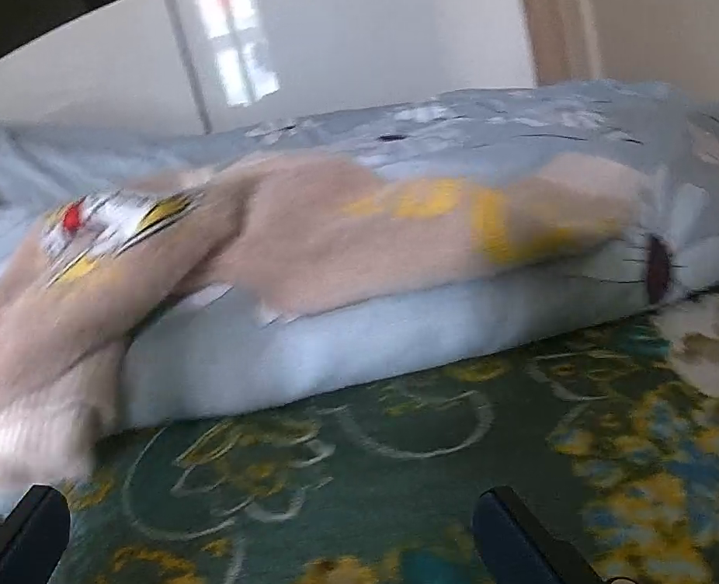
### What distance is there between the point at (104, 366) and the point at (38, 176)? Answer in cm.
61.2 cm

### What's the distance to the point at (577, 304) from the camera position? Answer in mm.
244 mm

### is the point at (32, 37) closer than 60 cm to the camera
no

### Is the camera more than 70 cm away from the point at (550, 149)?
no

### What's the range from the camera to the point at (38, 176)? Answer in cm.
64.4 cm

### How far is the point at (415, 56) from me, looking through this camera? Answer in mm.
1276 mm

